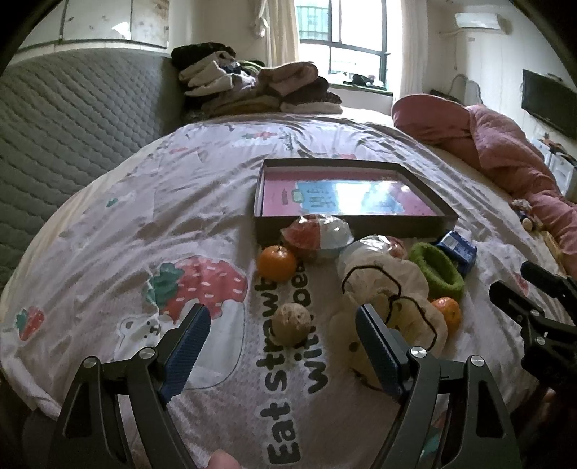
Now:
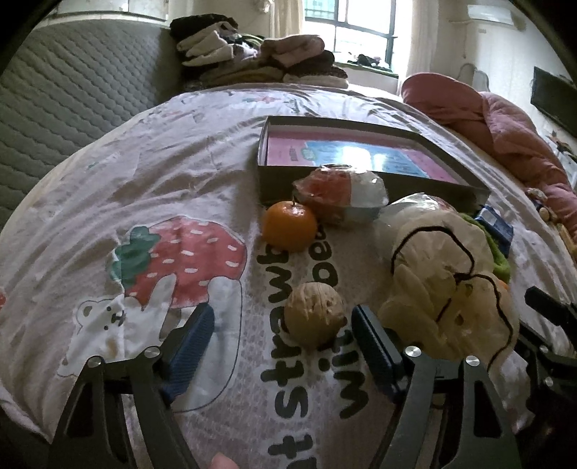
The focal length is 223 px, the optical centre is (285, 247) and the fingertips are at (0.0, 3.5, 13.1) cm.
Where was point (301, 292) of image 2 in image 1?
[281, 309]
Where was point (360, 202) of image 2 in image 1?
[328, 245]
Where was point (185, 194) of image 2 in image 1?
[198, 235]
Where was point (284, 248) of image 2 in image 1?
[273, 280]
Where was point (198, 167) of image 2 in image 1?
[207, 210]
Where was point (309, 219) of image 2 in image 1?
[291, 259]
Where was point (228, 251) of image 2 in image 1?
[234, 282]
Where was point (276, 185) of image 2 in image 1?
[268, 229]
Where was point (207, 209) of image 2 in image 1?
[217, 249]
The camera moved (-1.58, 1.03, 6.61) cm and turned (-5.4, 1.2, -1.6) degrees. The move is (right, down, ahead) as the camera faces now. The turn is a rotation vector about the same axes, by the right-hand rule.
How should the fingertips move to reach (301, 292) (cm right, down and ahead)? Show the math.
Same point in image 1: (281, 309)
Lens distortion: small
Without the rotation = (281, 309) rotated by (5.4, -1.2, 1.6) degrees = (275, 287)
Parallax in x = 275 - 301 = -26 px
Pixels from centre = 275 - 285 = -10 px
Depth = (focal length × move right - pixels from centre × move ahead) / parallax = (223 × (-1.58) - (-10) × 6.61) / (-26) = (-352.34 - (-66.1)) / (-26) = -286.24 / (-26) = 11.0 cm
Right of the camera = (x - centre x) × depth / focal length = (301 - 285) × 11.0 / 223 = 0.8 cm
Down from the camera = (y - centre y) × depth / focal length = (292 - 247) × 11.0 / 223 = 2.2 cm
From the fingertips = (right, down, depth) - fingertips = (0.8, 2.2, 11.0) - (0.0, 3.5, 13.1) = (0.8, -1.3, -2.1) cm
Between the fingers? maybe
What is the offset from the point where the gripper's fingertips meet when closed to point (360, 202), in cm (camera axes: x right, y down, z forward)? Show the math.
Same point in image 1: (328, 245)
Lens distortion: too large to triangulate
Estimated depth ≈ 14.9 cm
Right of the camera ≈ 5.3 cm
Down from the camera ≈ -3.1 cm
From the fingertips = (right, down, depth) - fingertips = (5.3, -3.1, 14.9) - (0.0, 3.5, 13.1) = (5.3, -6.6, 1.8) cm
Between the fingers? no
